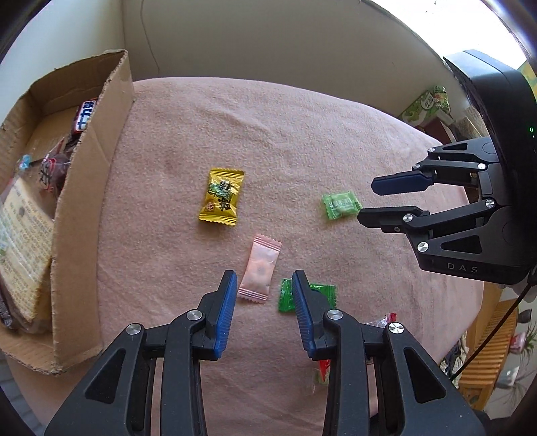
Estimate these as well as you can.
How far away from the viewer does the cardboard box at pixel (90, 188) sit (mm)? 103
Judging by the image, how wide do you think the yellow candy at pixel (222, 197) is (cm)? 2.5
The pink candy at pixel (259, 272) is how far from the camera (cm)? 14.8
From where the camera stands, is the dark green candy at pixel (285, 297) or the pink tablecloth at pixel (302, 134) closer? dark green candy
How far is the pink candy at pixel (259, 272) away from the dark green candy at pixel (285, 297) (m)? 0.027
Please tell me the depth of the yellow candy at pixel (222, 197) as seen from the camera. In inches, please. 5.9
